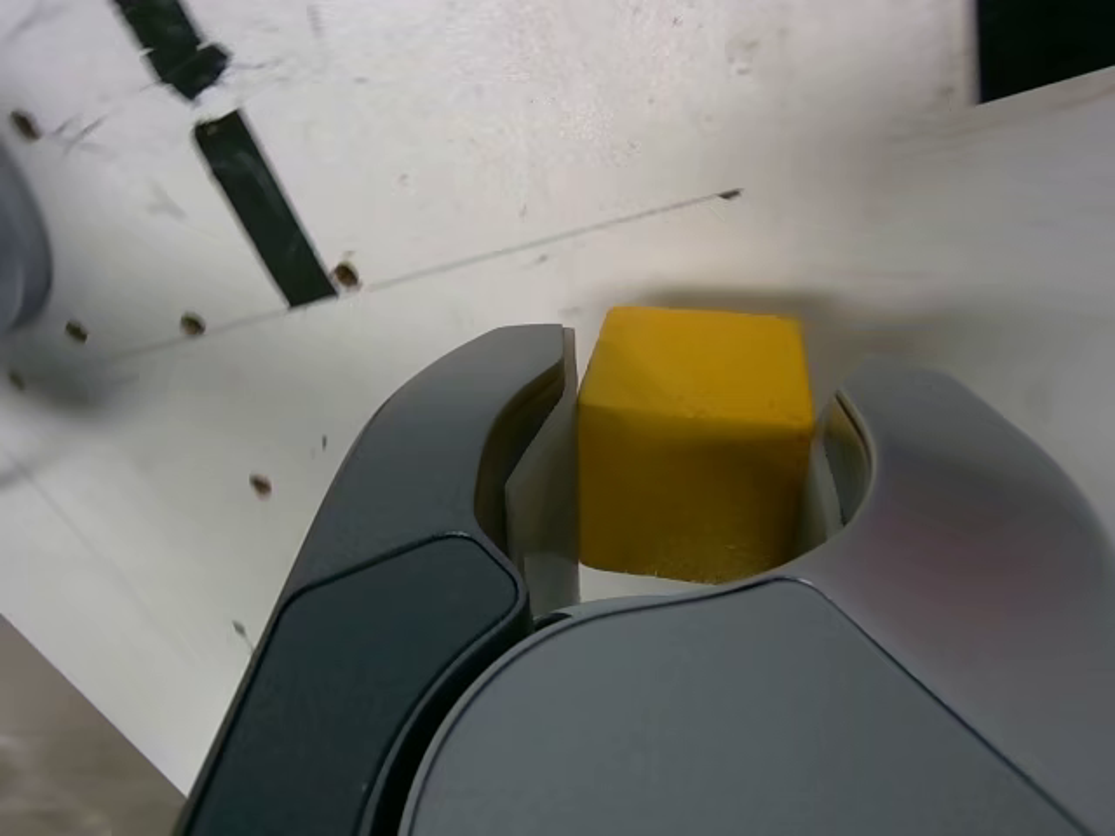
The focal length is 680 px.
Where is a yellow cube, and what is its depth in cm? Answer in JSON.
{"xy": [696, 444], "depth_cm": 10.4}
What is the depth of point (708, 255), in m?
0.158
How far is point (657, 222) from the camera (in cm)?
15.6
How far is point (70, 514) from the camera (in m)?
0.284
